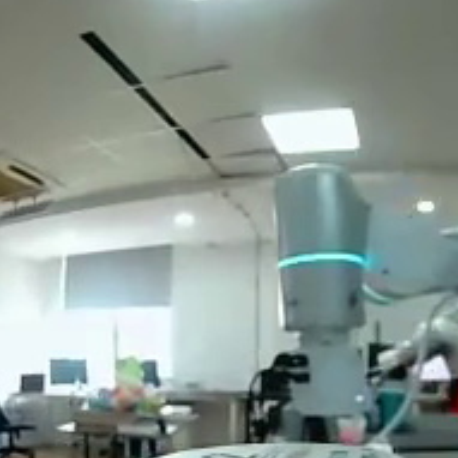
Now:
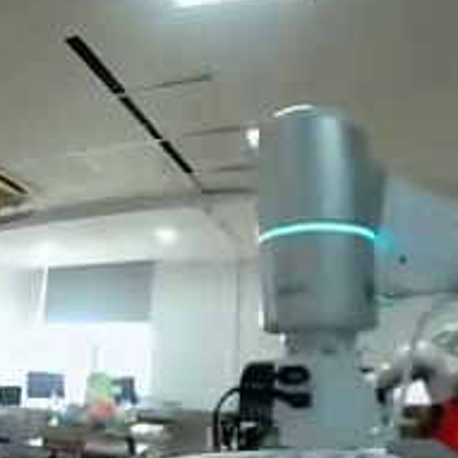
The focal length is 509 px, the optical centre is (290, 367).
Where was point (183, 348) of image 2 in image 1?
[204, 330]
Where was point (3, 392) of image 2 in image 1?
[26, 380]
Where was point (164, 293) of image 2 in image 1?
[183, 277]
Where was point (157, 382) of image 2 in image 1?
[179, 364]
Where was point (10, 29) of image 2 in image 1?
[25, 28]
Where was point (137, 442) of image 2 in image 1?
[167, 423]
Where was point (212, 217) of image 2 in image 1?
[229, 200]
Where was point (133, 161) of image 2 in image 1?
[150, 149]
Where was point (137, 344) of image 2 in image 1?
[158, 327]
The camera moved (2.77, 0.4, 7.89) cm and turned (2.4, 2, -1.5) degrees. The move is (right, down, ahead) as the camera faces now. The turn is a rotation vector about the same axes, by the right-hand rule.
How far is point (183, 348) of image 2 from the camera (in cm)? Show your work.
Same point in image 1: (204, 330)
Lens distortion: small
Without the rotation = (204, 330) rotated by (-2.4, -2, 1.5) degrees = (187, 349)
Shift in x = 187 - 183 = 4 px, too small to triangulate
Depth by eye ≈ 514.5 cm
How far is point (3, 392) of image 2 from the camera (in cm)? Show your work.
Same point in image 1: (26, 380)
Lens distortion: too large to triangulate
Depth by eye ≈ 504.2 cm
